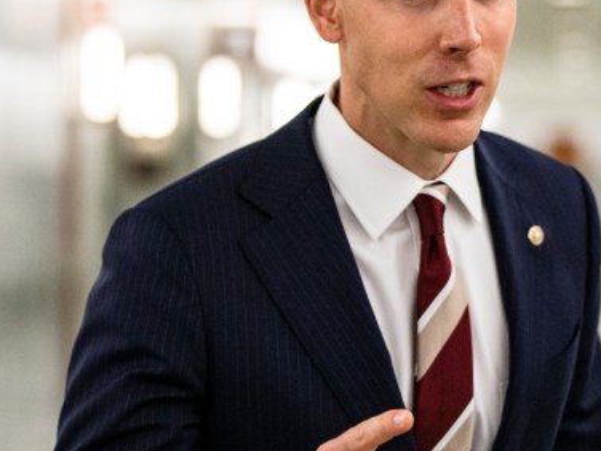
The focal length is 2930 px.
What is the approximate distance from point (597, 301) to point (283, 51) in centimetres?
2488

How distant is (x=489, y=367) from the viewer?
3735 millimetres

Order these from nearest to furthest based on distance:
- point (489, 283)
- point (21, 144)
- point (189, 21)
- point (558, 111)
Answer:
point (489, 283) < point (21, 144) < point (189, 21) < point (558, 111)

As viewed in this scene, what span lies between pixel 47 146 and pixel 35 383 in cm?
236

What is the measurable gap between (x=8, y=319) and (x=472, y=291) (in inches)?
660

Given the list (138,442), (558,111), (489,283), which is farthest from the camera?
(558,111)

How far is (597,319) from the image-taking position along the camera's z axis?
4124mm

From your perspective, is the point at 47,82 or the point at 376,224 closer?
the point at 376,224

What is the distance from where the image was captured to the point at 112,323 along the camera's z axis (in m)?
3.32

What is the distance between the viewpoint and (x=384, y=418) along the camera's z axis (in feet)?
9.11

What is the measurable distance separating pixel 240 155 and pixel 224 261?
0.30m

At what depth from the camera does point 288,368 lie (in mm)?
3420

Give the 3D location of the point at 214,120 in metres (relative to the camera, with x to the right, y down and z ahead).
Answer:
(-0.77, -0.94, 26.32)

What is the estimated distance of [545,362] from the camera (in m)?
3.69

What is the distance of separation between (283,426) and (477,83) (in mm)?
466

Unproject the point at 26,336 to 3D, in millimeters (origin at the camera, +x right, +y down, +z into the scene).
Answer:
(-1964, 796, 21076)

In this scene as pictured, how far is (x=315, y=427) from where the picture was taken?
11.2 ft

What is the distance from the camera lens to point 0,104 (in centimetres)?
1998

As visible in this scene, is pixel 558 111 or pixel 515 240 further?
pixel 558 111

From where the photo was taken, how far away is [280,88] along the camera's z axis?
29.0 m

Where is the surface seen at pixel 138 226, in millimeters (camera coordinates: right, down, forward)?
(-193, 1, 3494)

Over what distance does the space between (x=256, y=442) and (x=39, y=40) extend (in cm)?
1849

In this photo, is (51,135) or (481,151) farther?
(51,135)
